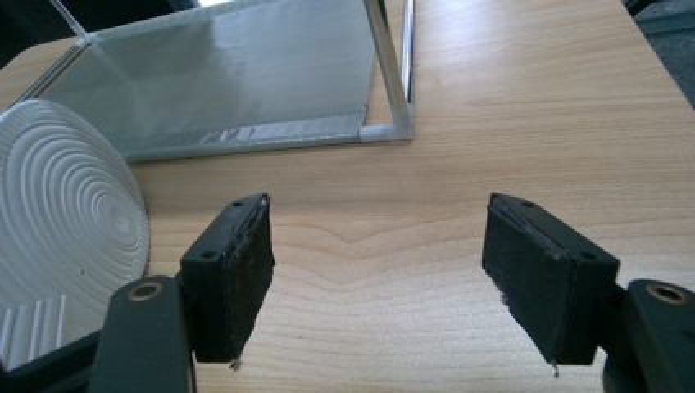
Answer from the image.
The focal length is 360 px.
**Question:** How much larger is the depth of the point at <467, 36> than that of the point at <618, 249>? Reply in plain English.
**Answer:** The point at <467, 36> is 126 mm farther back.

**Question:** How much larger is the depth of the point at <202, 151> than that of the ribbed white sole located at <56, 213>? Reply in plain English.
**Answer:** The point at <202, 151> is 108 mm farther back.

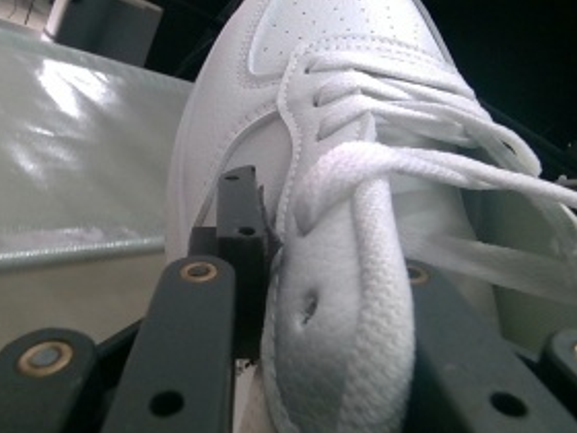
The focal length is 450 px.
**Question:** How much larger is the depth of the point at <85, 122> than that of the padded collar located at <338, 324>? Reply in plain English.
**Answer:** The point at <85, 122> is 243 mm farther back.

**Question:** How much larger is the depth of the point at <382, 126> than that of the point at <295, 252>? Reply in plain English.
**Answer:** The point at <382, 126> is 24 mm farther back.

